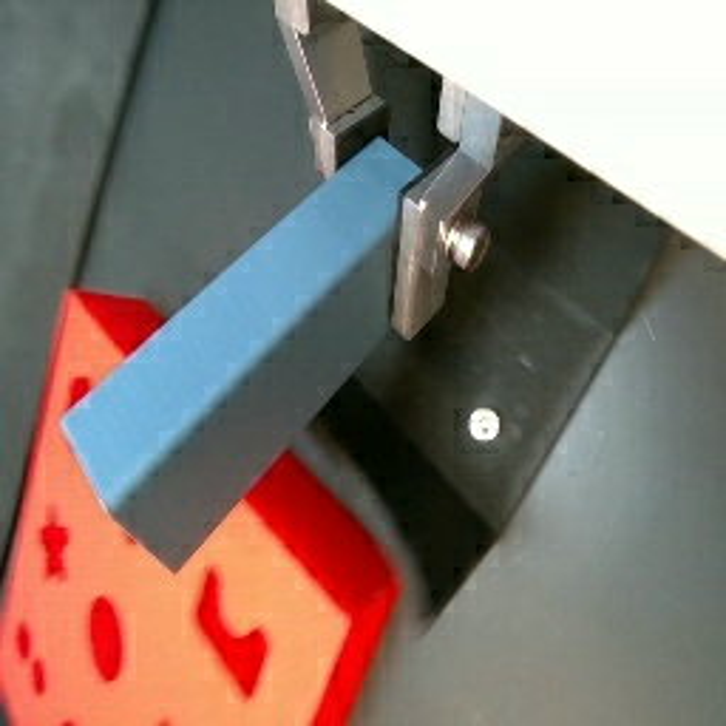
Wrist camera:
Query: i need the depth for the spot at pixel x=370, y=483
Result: ~148 millimeters
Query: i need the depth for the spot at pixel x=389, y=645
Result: ~205 millimeters
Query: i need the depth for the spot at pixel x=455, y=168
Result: ~126 millimeters
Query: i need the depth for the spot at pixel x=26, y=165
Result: ~315 millimeters
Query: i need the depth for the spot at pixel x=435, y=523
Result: ~153 millimeters
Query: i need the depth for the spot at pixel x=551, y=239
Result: ~158 millimeters
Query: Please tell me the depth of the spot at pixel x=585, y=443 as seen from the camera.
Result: ~163 millimeters
